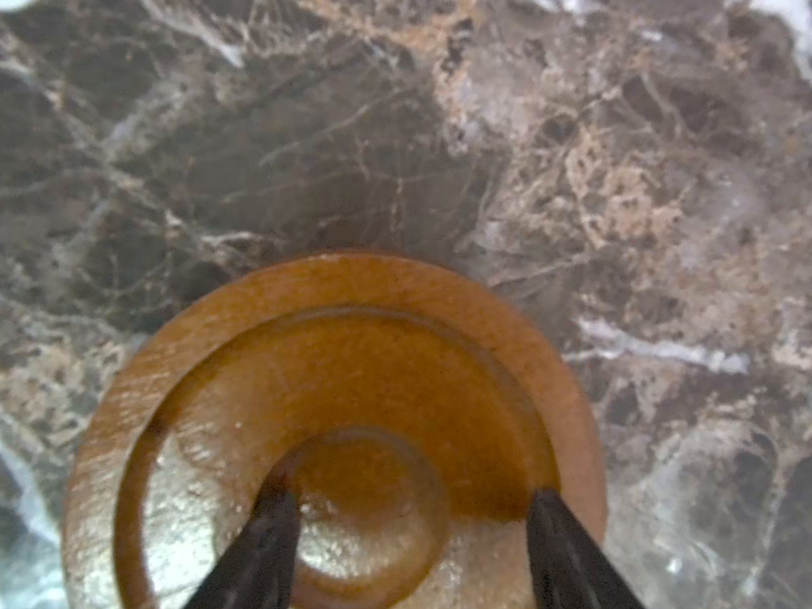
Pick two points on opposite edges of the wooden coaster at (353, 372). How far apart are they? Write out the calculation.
Physical size ≈ 10.1 cm
Edge pixels: (77, 456), (601, 456)
Size in the image = 601 - 77 = 524 px
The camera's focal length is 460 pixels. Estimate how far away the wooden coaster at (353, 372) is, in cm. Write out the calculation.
Depth = focal length · physical size / size in the image = 460 · 10.1 / 524 = 8.9 cm
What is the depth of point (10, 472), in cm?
9.2
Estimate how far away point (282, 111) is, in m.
0.094
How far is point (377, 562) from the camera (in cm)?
9.5
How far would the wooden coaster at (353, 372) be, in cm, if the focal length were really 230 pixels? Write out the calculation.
Depth = focal length · physical size / size in the image = 230 · 10.1 / 524 = 4.4 cm
